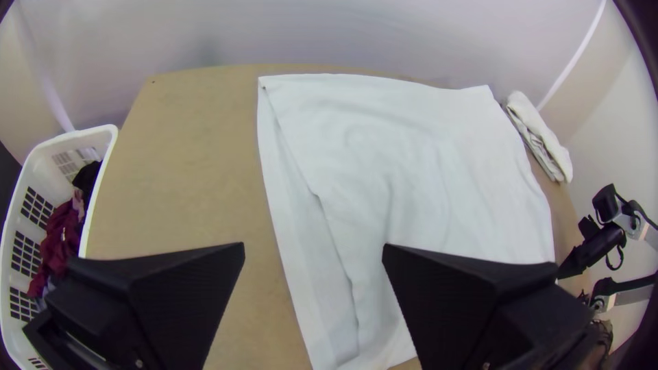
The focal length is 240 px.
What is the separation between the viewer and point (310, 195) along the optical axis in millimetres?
303

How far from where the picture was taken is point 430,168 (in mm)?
357

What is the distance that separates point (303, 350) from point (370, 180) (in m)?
0.24

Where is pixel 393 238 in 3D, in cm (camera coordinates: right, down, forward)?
(10.4, 6.3, 28.6)

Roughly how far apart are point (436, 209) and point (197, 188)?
33.7cm

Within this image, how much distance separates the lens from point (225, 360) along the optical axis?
0.19 metres

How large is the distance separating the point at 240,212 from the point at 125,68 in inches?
21.03

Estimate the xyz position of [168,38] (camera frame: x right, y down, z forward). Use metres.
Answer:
(-0.337, -0.354, 0.391)

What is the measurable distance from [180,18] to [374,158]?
1.676 feet

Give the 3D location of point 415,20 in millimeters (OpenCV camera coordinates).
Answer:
(259, -424, 438)

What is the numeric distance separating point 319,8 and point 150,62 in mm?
431

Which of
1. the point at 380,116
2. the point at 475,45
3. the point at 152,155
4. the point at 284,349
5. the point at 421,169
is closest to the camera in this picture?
the point at 284,349

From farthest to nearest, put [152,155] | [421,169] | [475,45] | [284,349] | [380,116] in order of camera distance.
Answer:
1. [475,45]
2. [380,116]
3. [421,169]
4. [152,155]
5. [284,349]

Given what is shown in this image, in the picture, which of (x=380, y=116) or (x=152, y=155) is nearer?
(x=152, y=155)

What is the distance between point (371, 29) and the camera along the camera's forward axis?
466 millimetres

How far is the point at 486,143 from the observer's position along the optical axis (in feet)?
1.41

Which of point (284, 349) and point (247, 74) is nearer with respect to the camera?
point (284, 349)

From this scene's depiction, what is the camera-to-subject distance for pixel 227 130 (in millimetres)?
340

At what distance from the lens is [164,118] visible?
339 millimetres

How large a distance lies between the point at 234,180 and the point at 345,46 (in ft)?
1.45

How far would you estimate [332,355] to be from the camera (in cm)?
21.0

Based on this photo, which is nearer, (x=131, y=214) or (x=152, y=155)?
(x=131, y=214)

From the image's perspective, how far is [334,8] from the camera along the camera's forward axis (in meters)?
0.42
